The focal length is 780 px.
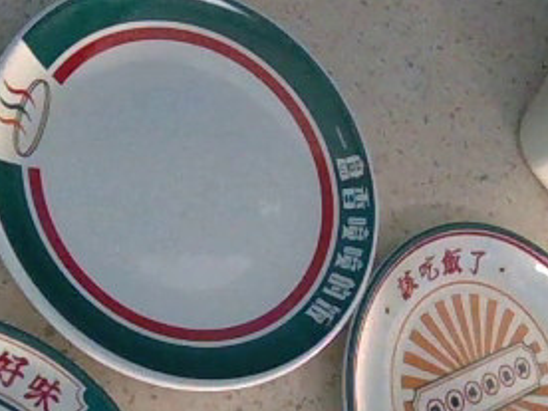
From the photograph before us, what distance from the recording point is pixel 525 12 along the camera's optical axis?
49.8cm

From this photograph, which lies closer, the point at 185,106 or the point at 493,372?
the point at 185,106

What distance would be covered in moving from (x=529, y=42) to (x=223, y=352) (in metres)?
0.299

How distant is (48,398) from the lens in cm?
27.2

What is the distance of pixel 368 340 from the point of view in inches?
13.72

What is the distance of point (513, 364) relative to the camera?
1.309 feet

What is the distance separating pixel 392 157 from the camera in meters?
0.405

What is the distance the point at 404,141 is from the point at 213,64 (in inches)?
4.45

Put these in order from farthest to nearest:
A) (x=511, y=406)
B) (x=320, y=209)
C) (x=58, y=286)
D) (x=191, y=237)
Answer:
(x=511, y=406), (x=320, y=209), (x=191, y=237), (x=58, y=286)

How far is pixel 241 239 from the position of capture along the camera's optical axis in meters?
0.341

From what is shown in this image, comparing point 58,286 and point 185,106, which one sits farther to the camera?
point 185,106

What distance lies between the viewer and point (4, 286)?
0.290m

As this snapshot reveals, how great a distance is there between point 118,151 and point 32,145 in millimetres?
37

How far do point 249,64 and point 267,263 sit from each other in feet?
0.313

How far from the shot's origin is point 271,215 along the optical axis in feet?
1.152

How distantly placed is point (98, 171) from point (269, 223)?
0.079m

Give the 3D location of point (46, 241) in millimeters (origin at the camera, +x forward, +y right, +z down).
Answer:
(295, -88, 14)

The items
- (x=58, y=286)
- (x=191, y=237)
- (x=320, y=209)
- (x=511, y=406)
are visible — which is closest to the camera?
(x=58, y=286)

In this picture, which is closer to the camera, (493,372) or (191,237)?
(191,237)

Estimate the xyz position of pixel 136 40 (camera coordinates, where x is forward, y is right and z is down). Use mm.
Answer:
(344, -61, -72)

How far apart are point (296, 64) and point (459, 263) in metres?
0.128

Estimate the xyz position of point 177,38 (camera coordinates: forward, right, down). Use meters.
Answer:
(0.355, -0.044, -0.075)

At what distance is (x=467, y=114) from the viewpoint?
443 millimetres
